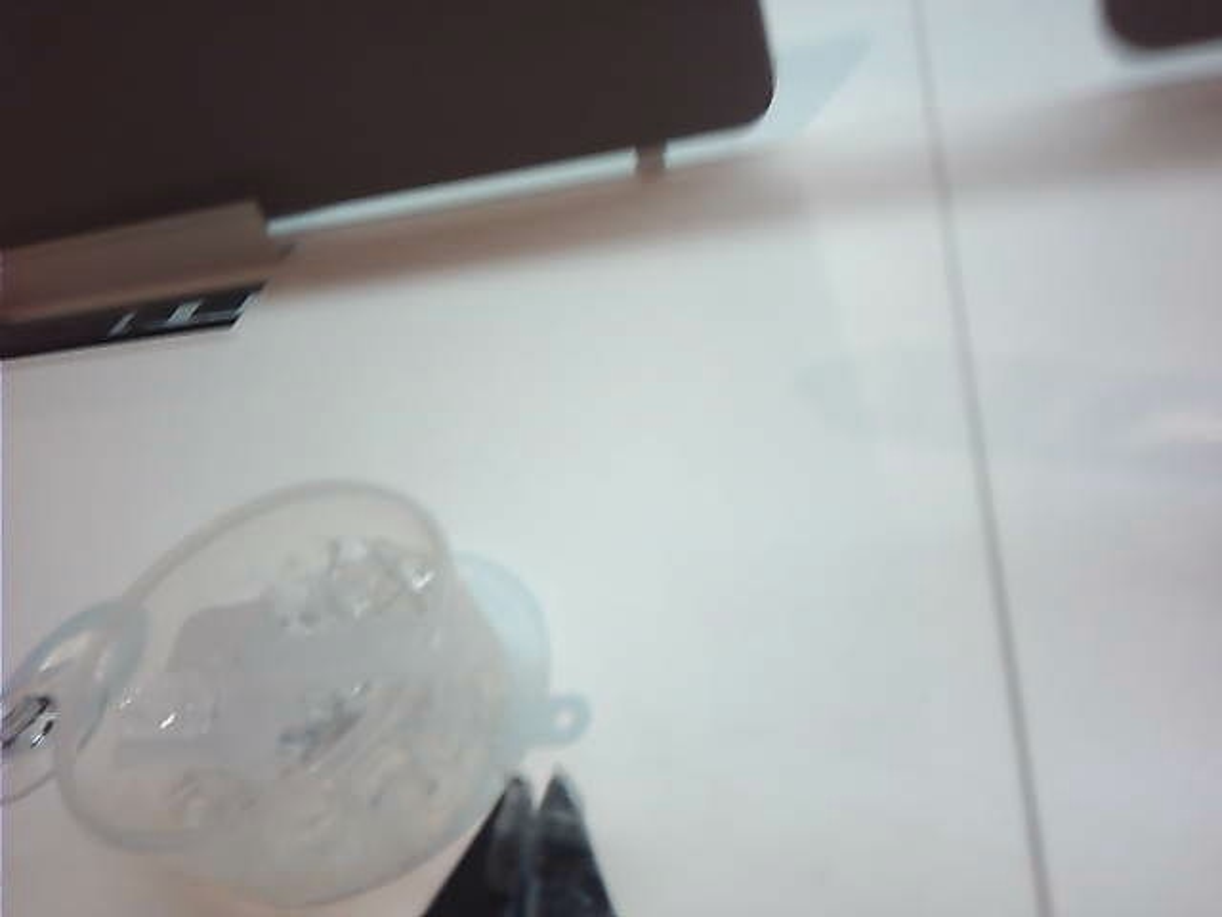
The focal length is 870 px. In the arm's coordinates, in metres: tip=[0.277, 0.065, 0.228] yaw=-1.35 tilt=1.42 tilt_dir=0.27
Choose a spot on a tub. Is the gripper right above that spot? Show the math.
Tub: pixel (287, 707)
Where the gripper would land: below the image
Gap right in the image ≈ -0.167 m
Gap up in the image ≈ 0.131 m
Image right, in the arm's axes = (cos(yaw), sin(yaw)) = (cos(-1.35), sin(-1.35)) = (0.219, -0.976)
Image up, in the arm's axes = (-sin(yaw), cos(yaw)) = (0.976, 0.219)
Move = gap right × image right + gap up × image up = -0.167 × (0.219, -0.976) + 0.131 × (0.976, 0.219) = (0.091, 0.192) m
Target = tip + move = (0.277, 0.065) + (0.091, 0.192) = (0.368, 0.257) m
Distance to move = √(0.091² + 0.192²) = 0.212 m
Lined up (within 0.02 m)? 0.212 ≥ 0.02, so no
